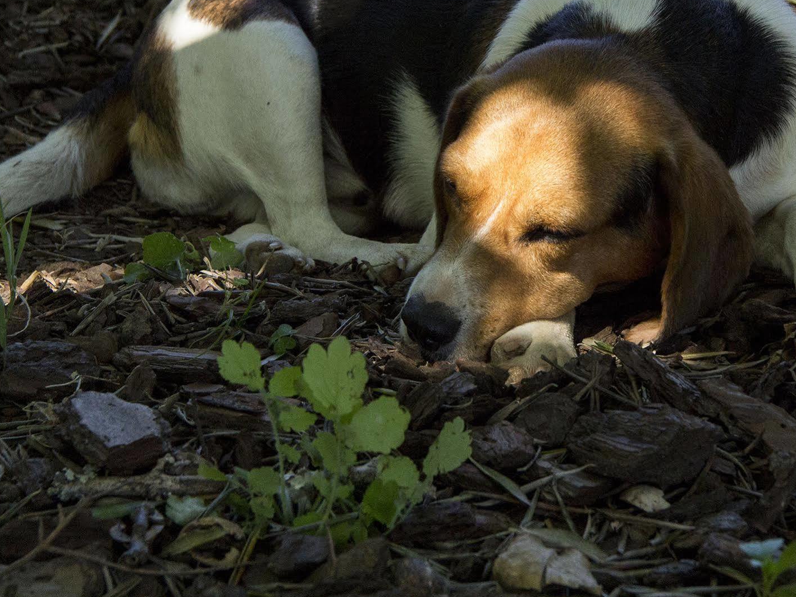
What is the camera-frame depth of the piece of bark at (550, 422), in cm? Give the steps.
Edges: (566, 395), (535, 439)
True size parallel to the image plane ≈ 12.3 cm
Size in pixels = √((566 − 535)² + (439 − 395)²) = 54 px
Focal length ≈ 1130 px
Distance from the camera = focal length × true size / size in pixels = 1130 × 12.3 / 54 = 257.4 cm
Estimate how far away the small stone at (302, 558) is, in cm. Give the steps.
Edges: (270, 556), (329, 555)
True size parallel to the image plane ≈ 11.1 cm
Size in pixels = √((329 − 270)² + (556 − 555)²) = 59 px
Distance from the camera = focal length × true size / size in pixels = 1130 × 11.1 / 59 = 212.6 cm
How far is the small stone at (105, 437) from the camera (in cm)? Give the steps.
Edges: (57, 410), (166, 449)
True size parallel to the image plane ≈ 24.9 cm
Size in pixels = √((166 − 57)² + (449 − 410)²) = 116 px
Distance from the camera = focal length × true size / size in pixels = 1130 × 24.9 / 116 = 242.6 cm
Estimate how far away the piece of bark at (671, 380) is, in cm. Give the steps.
Edges: (615, 344), (715, 416)
True size parallel to the image plane ≈ 29.0 cm
Size in pixels = √((715 − 615)² + (416 − 344)²) = 123 px
Distance from the camera = focal length × true size / size in pixels = 1130 × 29.0 / 123 = 266.4 cm
